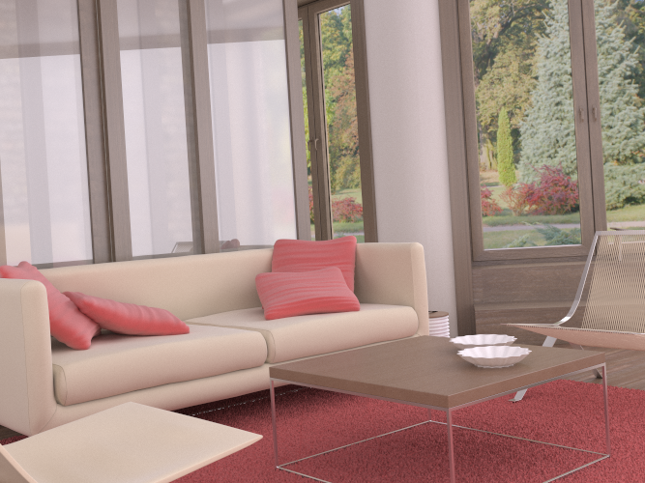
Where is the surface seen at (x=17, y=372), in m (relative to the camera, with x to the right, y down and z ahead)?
(-1.14, 0.49, 3.20)

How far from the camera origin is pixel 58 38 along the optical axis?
174 inches

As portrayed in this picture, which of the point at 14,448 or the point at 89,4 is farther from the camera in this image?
the point at 89,4

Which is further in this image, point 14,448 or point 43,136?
point 43,136

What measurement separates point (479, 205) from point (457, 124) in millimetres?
698

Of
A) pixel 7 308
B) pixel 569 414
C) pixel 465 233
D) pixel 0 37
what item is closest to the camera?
pixel 7 308

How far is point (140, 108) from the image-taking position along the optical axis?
184 inches

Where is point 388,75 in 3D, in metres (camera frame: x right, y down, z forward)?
(0.48, -1.22, 6.27)

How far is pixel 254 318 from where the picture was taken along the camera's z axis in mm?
4271

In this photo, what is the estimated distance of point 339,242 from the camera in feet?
15.8

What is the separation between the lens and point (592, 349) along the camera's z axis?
5.35m

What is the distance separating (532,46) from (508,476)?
4124mm

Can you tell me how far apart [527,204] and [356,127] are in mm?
1562

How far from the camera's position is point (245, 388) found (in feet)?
12.3

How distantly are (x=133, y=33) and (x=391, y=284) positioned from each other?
196 cm

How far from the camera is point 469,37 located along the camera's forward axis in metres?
6.33

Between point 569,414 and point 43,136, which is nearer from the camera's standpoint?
point 569,414

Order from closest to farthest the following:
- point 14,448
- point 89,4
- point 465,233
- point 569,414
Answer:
point 14,448
point 569,414
point 89,4
point 465,233

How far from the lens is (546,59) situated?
6275 mm

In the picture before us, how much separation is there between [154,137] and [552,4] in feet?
10.6

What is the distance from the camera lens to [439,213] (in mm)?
6074

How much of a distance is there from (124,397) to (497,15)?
4248 mm

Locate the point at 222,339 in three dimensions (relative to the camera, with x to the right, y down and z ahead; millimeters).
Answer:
(-428, 421, 3687)
